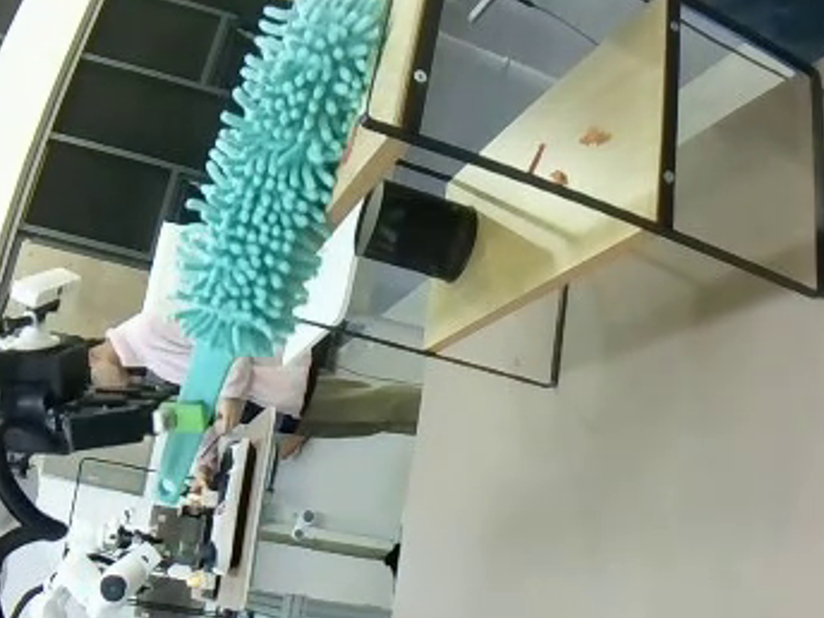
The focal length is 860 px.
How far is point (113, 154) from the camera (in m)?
5.479
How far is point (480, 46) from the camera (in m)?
2.526
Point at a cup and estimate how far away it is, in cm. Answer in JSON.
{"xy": [422, 233], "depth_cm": 81.2}
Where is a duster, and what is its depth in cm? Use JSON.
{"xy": [267, 214], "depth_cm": 58.6}
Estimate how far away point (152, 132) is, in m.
5.579
